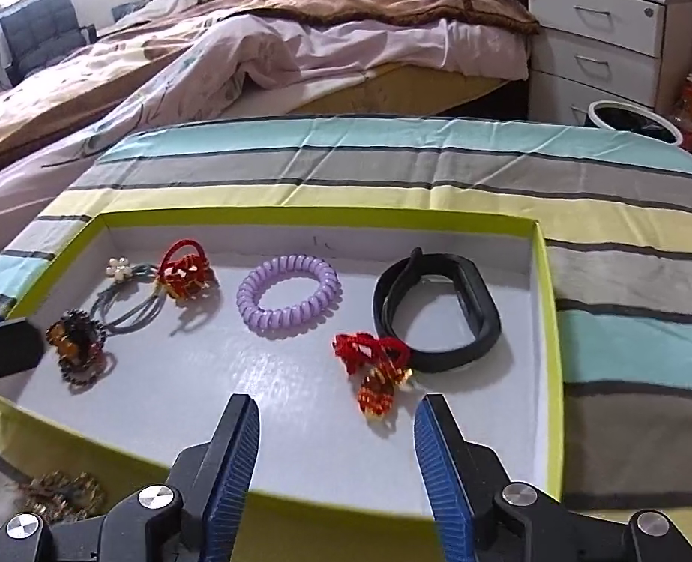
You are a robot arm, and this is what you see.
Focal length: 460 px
### Not the pixel distance, the real one: how far is the black wristband at [438, 311] from the red knot charm at [375, 367], in millimetres? A rough figure will do. Number only.
48

### Based on this photo, what's the distance between the spot at [296, 322] and the spot at [363, 349], in millimetres? A rough figure will do. Number only.
47

### Tell me the distance from the camera to the red knot charm at [375, 367]. I need it in millimetres. A rough figure will do. Number only.
195

